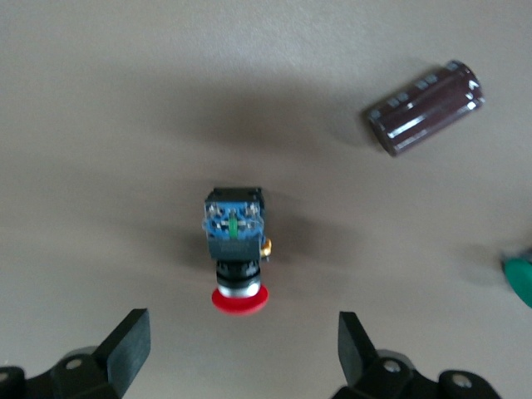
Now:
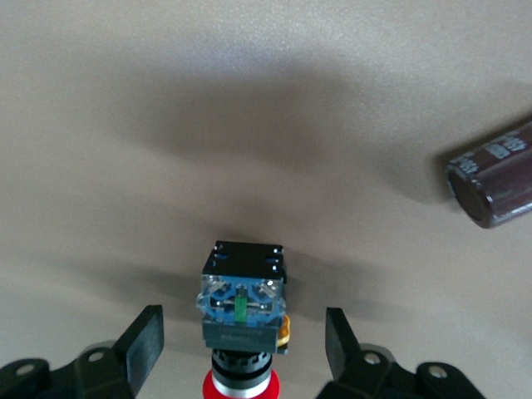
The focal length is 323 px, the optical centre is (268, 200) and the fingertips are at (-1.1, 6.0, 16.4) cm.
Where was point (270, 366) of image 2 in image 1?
[259, 274]
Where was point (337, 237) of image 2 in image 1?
[300, 178]
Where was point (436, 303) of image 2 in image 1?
[380, 225]
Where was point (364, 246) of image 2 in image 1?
[320, 184]
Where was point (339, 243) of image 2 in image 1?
[301, 182]
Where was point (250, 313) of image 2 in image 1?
[239, 230]
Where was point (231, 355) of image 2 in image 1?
[229, 264]
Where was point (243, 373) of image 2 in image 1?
[238, 277]
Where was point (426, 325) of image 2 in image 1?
[375, 243]
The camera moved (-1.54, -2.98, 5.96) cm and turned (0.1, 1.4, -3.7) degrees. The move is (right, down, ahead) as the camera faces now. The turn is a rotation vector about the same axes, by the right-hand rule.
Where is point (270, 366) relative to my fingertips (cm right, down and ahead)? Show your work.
In image 1: (259, 274)
Lens distortion: small
With the camera's turn undone = (259, 274) rotated by (-0.1, -1.4, 3.7) degrees = (246, 274)
Shift in y = 274 - 366 = -92 px
Pixels from centre = 274 - 200 = 74 px
Depth = (focal length * move down - pixels from centre * move ahead) / shift = (323 * (-2.98) - 74 * 5.96) / (-92) = (-962.54 - 441.04) / (-92) = -1403.58 / (-92) = 15.3 cm
Right of the camera = (x - centre x) * depth / focal length = (270 - 268) * 15.3 / 323 = 0.1 cm
Down from the camera = (y - centre y) * depth / focal length = (366 - 200) * 15.3 / 323 = 7.9 cm
From the fingertips = (right, down, depth) - fingertips = (0.1, 7.9, 15.3) - (-1.1, 6.0, 16.4) = (1.2, 1.9, -1.1) cm
Between the fingers? maybe
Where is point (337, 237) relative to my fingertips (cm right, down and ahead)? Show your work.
In image 1: (300, 178)
Lens distortion: small
With the camera's turn undone = (300, 178) rotated by (-0.1, -1.4, 3.7) degrees = (293, 180)
Shift in y = 180 - 237 = -57 px
Pixels from centre = 180 - 200 = -20 px
Depth = (focal length * move down - pixels from centre * move ahead) / shift = (323 * (-2.98) - (-20) * 5.96) / (-57) = (-962.54 - (-119.2)) / (-57) = -843.34 / (-57) = 14.8 cm
Right of the camera = (x - centre x) * depth / focal length = (337 - 268) * 14.8 / 323 = 3.2 cm
Down from the camera = (y - centre y) * depth / focal length = (237 - 200) * 14.8 / 323 = 1.7 cm
From the fingertips = (right, down, depth) - fingertips = (3.2, 1.7, 14.8) - (-1.1, 6.0, 16.4) = (4.3, -4.3, -1.6) cm
Between the fingers? no
